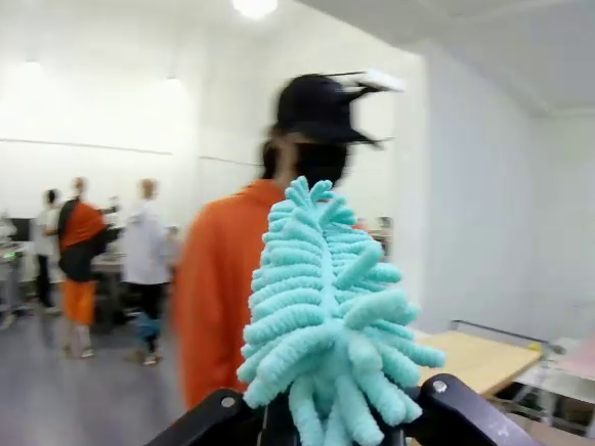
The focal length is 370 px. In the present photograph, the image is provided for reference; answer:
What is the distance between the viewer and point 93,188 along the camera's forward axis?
5693 millimetres

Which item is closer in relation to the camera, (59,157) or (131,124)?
(59,157)

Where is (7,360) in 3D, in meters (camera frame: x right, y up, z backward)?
(-2.957, -1.329, -2.731)

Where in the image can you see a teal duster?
(328,319)

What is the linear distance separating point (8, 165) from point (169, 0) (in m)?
4.062

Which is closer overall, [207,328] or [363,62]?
[207,328]

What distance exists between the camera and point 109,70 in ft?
18.009

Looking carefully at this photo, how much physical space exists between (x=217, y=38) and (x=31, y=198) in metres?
4.465

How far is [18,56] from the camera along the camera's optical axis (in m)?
4.599

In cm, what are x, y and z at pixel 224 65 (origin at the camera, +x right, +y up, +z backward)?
(-139.9, 301.8, -657.8)

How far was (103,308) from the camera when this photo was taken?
421.3 cm

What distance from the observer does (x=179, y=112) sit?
6.277 metres

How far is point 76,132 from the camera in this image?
5.393 meters

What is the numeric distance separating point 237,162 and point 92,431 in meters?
5.603

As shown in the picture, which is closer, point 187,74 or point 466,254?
point 466,254

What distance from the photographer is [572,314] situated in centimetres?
260.6

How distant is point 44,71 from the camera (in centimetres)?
491.1

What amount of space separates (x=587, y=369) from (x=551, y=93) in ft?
7.400
